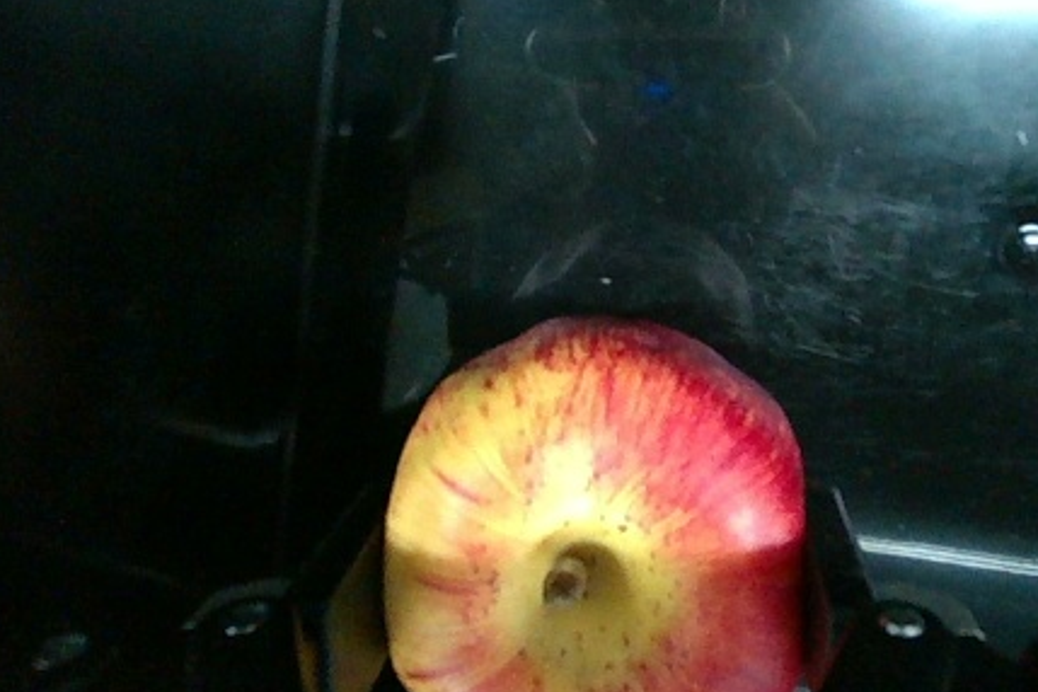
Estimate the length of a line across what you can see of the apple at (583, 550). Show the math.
Physical size ≈ 6.1 cm
Endpoints: (385, 550), (802, 550)
Apparent size = 802 - 385 = 417 px
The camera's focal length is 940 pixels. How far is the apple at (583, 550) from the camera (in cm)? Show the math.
Distance = focal length × physical size / apparent size = 940 × 6.1 / 417 = 13.8 cm
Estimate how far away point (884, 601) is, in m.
0.124
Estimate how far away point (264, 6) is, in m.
0.157
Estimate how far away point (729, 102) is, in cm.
19.2
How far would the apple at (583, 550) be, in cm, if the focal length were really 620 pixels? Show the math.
Distance = focal length × physical size / apparent size = 620 × 6.1 / 417 = 9.1 cm
